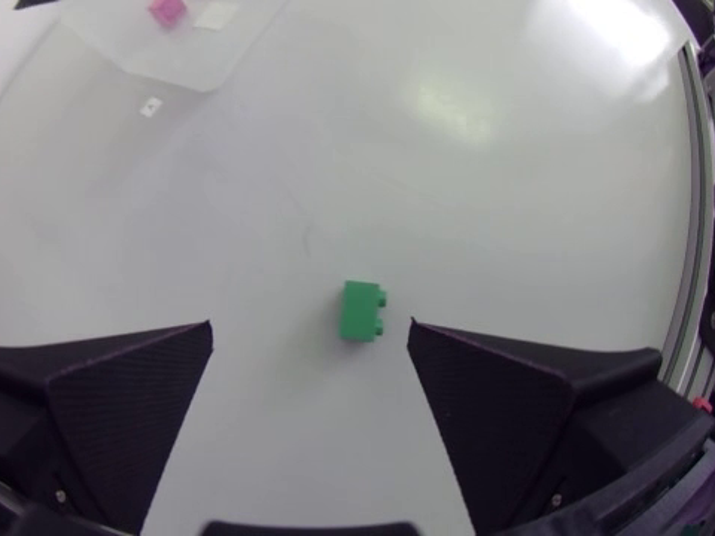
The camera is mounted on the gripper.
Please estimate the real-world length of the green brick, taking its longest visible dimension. It's about 3.2 centimeters long.
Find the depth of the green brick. It's about 17.6 centimeters away.
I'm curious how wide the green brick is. My estimate is 2.0 centimeters.
